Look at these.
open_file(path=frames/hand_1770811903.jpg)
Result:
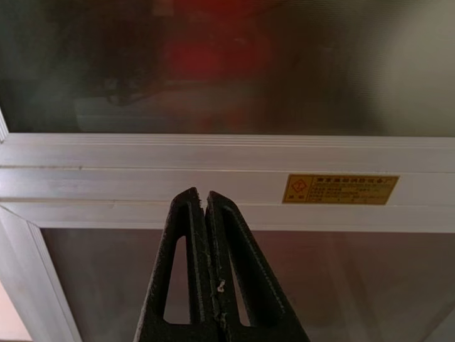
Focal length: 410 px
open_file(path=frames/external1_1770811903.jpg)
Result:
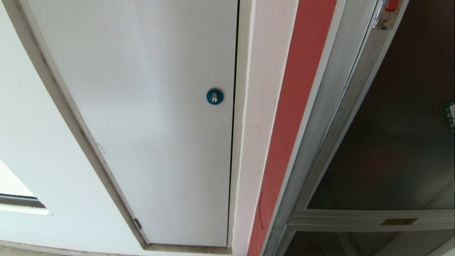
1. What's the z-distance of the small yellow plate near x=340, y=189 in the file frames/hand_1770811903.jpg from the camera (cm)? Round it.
35
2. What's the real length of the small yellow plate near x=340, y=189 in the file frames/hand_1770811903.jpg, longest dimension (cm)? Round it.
9
